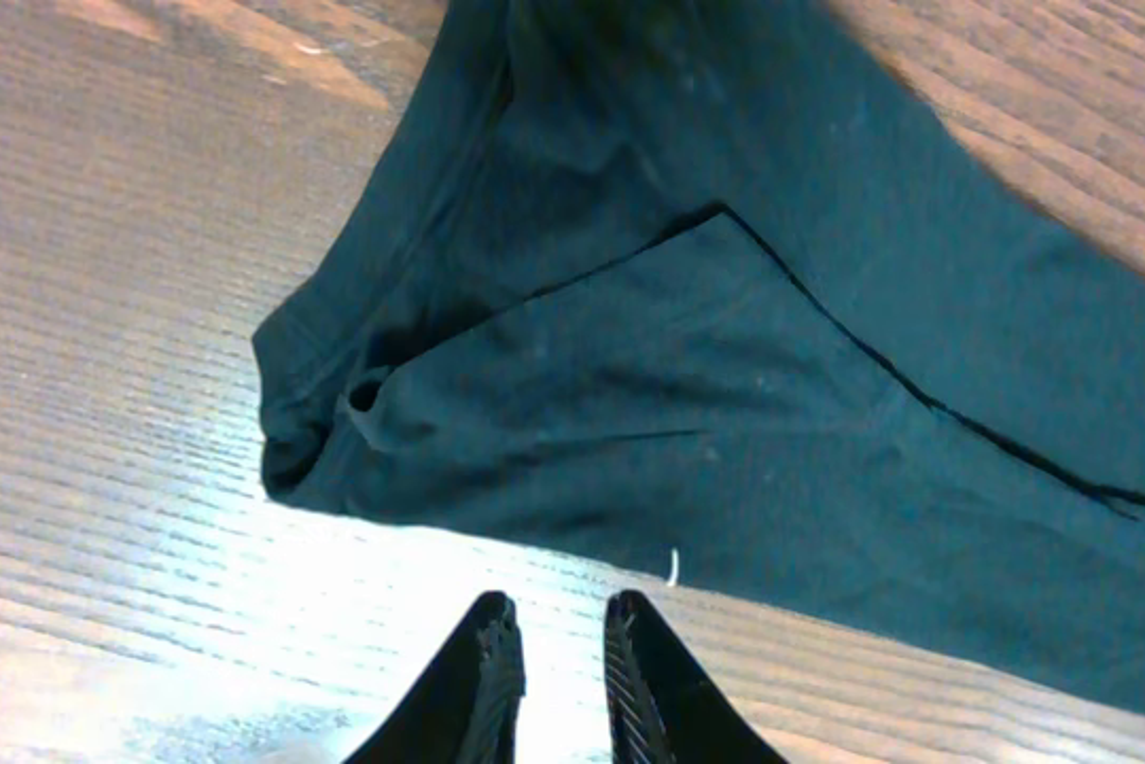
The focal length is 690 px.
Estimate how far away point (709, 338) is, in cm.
21.6
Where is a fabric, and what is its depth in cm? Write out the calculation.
Location: (688, 321)
Endpoints: (731, 594), (865, 52)
Span in the image = sqrt((865 - 731)^2 + (594 - 52)^2) = 558 px
Real span ≈ 17.8 cm
Distance = focal length * real span / span in the image = 690 * 17.8 / 558 = 22.0 cm
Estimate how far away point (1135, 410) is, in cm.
24.3
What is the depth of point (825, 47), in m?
0.205
